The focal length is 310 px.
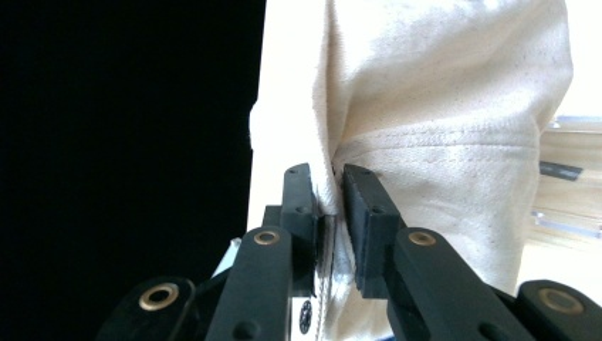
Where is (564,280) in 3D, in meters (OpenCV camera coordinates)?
(0.197, 0.082, 0.229)

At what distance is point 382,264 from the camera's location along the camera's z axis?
0.255 feet

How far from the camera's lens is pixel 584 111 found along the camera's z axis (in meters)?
0.219

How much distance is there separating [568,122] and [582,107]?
0.013 m

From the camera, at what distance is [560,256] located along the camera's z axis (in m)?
0.231

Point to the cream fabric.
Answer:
(442, 107)

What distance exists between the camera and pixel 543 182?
23.8cm

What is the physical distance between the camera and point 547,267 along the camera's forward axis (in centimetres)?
23.7

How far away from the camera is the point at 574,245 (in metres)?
0.225

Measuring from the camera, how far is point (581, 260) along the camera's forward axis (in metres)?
0.222

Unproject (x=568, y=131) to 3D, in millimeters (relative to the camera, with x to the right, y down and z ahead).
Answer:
(198, -29, 226)

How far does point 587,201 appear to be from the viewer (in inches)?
8.66
